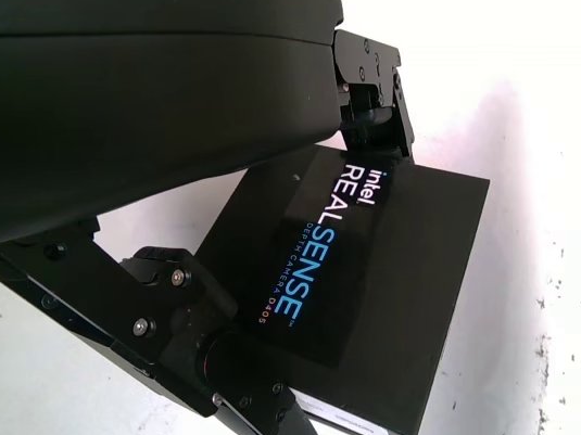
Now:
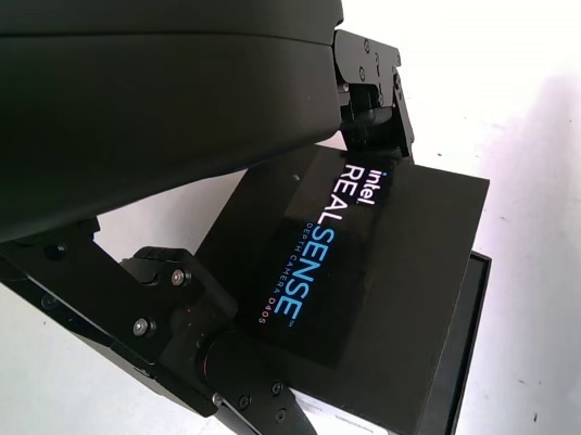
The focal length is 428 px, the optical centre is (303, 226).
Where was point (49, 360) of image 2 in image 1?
[6, 350]
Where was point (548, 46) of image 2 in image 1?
[490, 67]
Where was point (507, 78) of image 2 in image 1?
[450, 96]
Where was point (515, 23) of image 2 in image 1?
[461, 44]
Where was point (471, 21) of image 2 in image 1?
[421, 40]
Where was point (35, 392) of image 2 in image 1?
out of view
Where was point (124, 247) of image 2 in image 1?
hidden
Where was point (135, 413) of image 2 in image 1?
[87, 400]
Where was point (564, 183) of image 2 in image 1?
[495, 195]
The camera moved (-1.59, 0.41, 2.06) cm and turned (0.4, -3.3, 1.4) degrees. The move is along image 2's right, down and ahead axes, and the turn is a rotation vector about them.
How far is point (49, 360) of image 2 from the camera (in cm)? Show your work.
Match in image 1: (6, 350)
Lens distortion: small
Without the rotation = (6, 350) rotated by (-0.4, 3.3, -1.4) degrees = (44, 355)
Shift in x = 44 − 49 = -5 px, too small to triangulate
Depth by eye ≈ 20.5 cm
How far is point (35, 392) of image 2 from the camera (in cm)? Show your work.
Match in image 1: out of view, so can't triangulate
Depth by eye ≈ 20.0 cm
